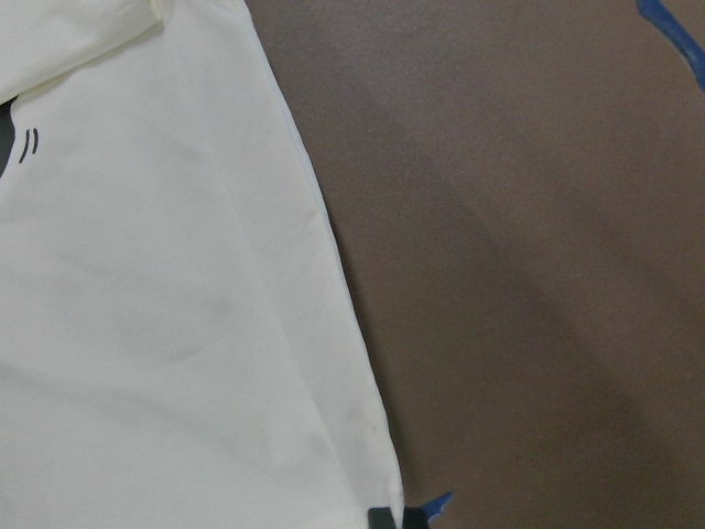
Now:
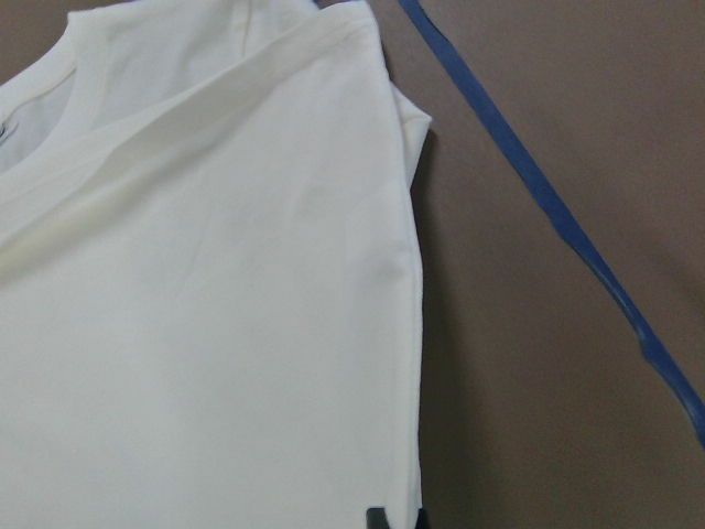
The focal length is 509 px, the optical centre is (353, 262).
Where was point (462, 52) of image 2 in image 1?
out of view
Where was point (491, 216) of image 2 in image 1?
out of view
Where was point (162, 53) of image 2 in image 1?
out of view
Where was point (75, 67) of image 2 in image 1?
out of view
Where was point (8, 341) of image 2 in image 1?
out of view
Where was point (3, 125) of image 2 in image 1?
out of view
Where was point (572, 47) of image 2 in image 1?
out of view
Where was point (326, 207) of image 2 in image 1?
out of view
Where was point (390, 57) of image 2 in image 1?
out of view
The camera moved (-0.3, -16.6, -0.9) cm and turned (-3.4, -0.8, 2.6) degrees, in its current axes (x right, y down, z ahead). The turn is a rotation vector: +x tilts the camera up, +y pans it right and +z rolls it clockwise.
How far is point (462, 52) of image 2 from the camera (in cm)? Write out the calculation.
Same point in image 1: out of view, so can't triangulate
Estimated depth ≈ 26.0 cm
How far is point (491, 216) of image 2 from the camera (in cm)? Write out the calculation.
Same point in image 1: out of view, so can't triangulate
Estimated depth ≈ 24.6 cm
